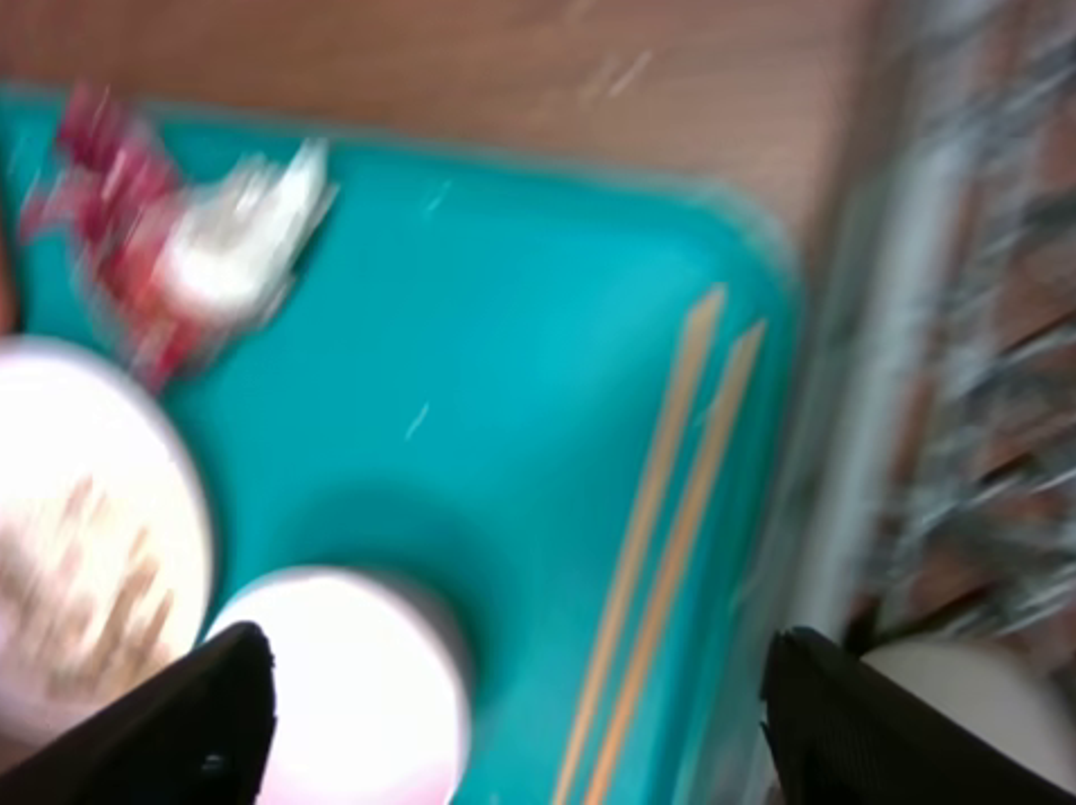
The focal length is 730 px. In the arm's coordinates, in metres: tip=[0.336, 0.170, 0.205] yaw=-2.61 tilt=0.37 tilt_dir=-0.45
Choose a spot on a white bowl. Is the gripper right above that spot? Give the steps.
White bowl: at (32, 418)
Going straight down, the gripper lands at: (630, 419)
Error right in the picture ≈ -0.289 m
Error up in the picture ≈ -0.011 m
Picture right, in the arm's axes = (cos(yaw), sin(yaw)) = (cos(-2.61), sin(-2.61)) = (-0.862, -0.507)
Picture up, in the arm's axes = (-sin(yaw), cos(yaw)) = (0.507, -0.862)
Move = error right × picture right + error up × picture up = -0.289 × (-0.862, -0.507) + (-0.011) × (0.507, -0.862) = (0.244, 0.156) m
New position = tip + move = (0.336, 0.170) + (0.244, 0.156) = (0.580, 0.326) m
Length of the move = √(0.244² + 0.156²) = 0.290 m
Lined up (within 0.02 m)? 0.290 ≥ 0.02, so no
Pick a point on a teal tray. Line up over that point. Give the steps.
Teal tray: at (418, 429)
Going straight down, the gripper lands at: (630, 419)
Error right in the picture ≈ -0.092 m
Error up in the picture ≈ -0.009 m
Picture right, in the arm's axes = (cos(yaw), sin(yaw)) = (cos(-2.61), sin(-2.61)) = (-0.862, -0.507)
Picture up, in the arm's axes = (-sin(yaw), cos(yaw)) = (0.507, -0.862)
Move = error right × picture right + error up × picture up = -0.092 × (-0.862, -0.507) + (-0.009) × (0.507, -0.862) = (0.075, 0.054) m
New position = tip + move = (0.336, 0.170) + (0.075, 0.054) = (0.411, 0.224) m
Length of the move = √(0.075² + 0.054²) = 0.092 m
Lined up to begin with (within 0.02 m)? 0.092 ≥ 0.02, so no
